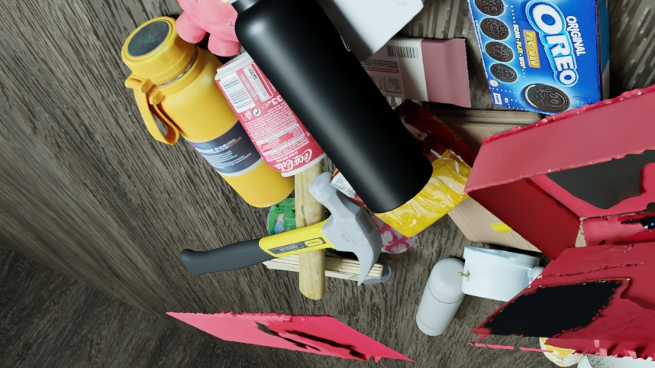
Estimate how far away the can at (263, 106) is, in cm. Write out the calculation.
Edges: (224, 64), (305, 169)
Actual span across the line of sight ≈ 11.3 cm
Span in pixels = √((305 − 224)² + (169 − 64)²) = 133 px
Focal length ≈ 700 px
Distance from the camera = focal length × actual span / span in pixels = 700 × 11.3 / 133 = 59.5 cm
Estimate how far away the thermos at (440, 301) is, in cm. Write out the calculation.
Edges: (457, 258), (428, 335)
Actual span across the line of sight ≈ 11.3 cm
Span in pixels = √((457 − 428)² + (335 − 258)²) = 82 px
Distance from the camera = focal length × actual span / span in pixels = 700 × 11.3 / 82 = 96.5 cm
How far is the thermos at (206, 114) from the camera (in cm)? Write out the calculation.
Edges: (145, 21), (259, 207)
Actual span across the line of sight ≈ 22.1 cm
Span in pixels = √((259 − 145)² + (207 − 21)²) = 218 px
Distance from the camera = focal length × actual span / span in pixels = 700 × 22.1 / 218 = 71.0 cm
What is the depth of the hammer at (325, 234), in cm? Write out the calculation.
Edges: (193, 274), (339, 192)
Actual span across the line of sight ≈ 18.7 cm
Span in pixels = √((339 − 193)² + (274 − 192)²) = 167 px
Distance from the camera = focal length × actual span / span in pixels = 700 × 18.7 / 167 = 78.4 cm
